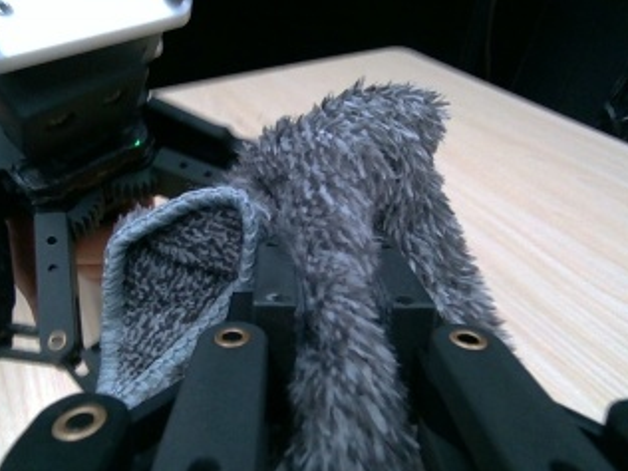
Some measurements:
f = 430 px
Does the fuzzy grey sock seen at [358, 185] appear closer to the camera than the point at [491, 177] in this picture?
Yes
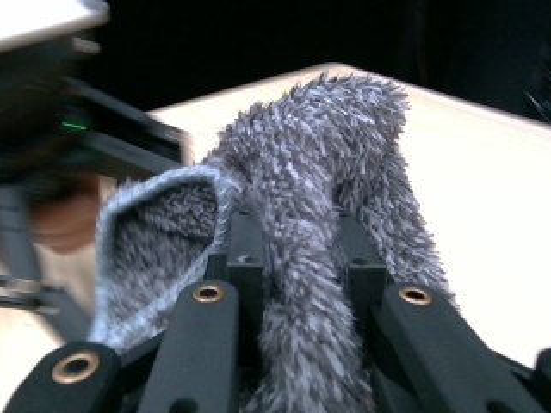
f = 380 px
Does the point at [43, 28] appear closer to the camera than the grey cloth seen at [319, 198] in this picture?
No
